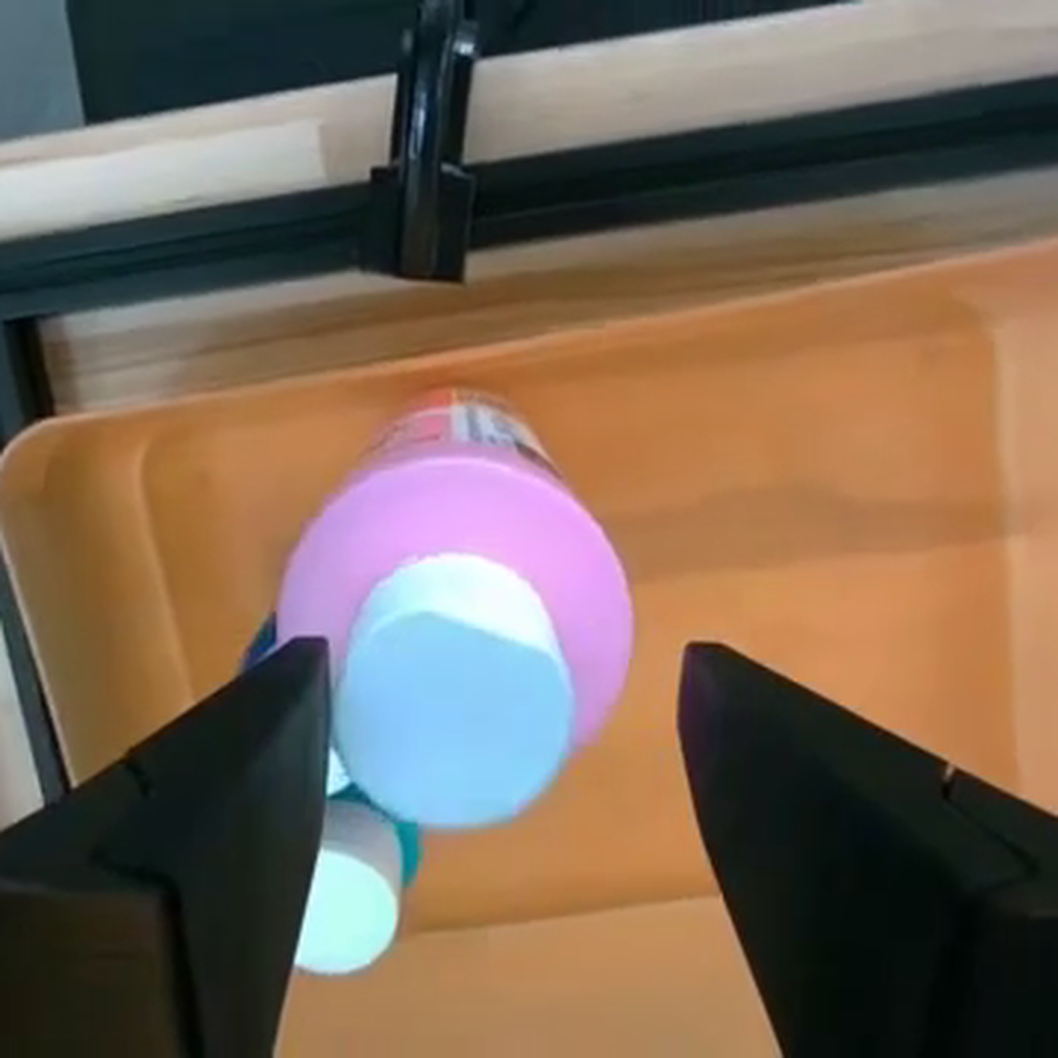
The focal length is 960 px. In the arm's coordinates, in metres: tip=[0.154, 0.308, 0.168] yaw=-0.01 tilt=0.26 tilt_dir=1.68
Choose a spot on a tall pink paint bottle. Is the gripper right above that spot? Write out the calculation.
Tall pink paint bottle: pixel (454, 568)
Where the gripper would land: (511, 702)
Error right in the image ≈ -0.007 m
Error up in the image ≈ 0.015 m
Image right, in the arm's axes = (cos(yaw), sin(yaw)) = (cos(-0.01), sin(-0.01)) = (1.000, -0.010)
Image up, in the arm's axes = (-sin(yaw), cos(yaw)) = (0.010, 1.000)
Move = error right × image right + error up × image up = -0.007 × (1.000, -0.010) + 0.015 × (0.010, 1.000) = (-0.007, 0.015) m
Goal = tip + move = (0.154, 0.308) + (-0.007, 0.015) = (0.147, 0.323) m
Distance to move = √((-0.007)² + 0.015²) = 0.017 m
Lined up (within 0.02 m)? 0.017 < 0.02, so yes
